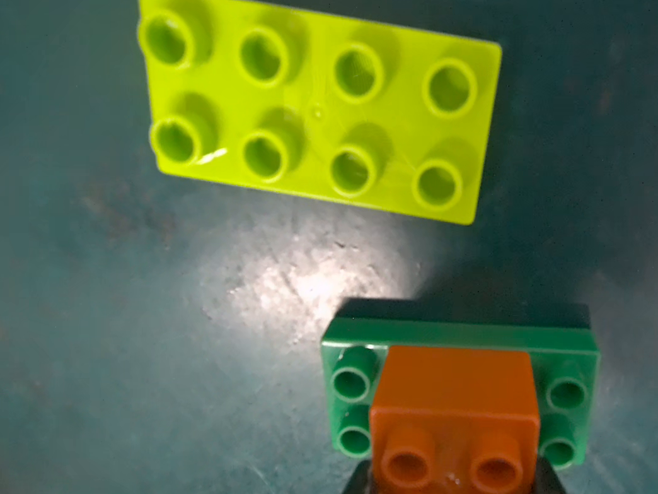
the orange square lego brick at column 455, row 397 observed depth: 7.7 centimetres.
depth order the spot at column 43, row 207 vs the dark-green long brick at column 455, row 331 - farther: The spot at column 43, row 207.
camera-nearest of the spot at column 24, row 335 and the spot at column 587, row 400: The spot at column 587, row 400.
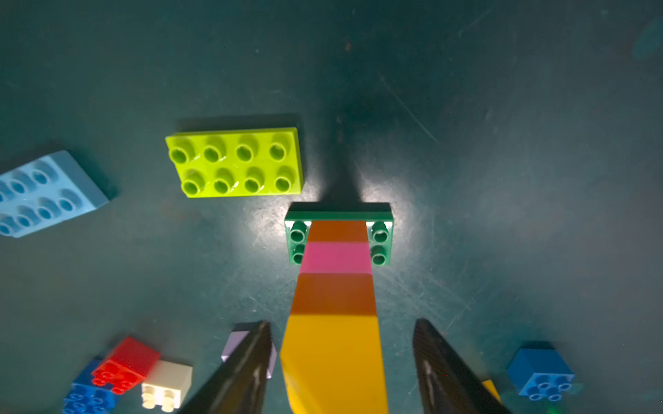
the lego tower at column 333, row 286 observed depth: 9.0 centimetres.
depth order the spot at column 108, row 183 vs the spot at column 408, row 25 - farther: The spot at column 108, row 183.
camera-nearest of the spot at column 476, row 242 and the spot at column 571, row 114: The spot at column 571, row 114.
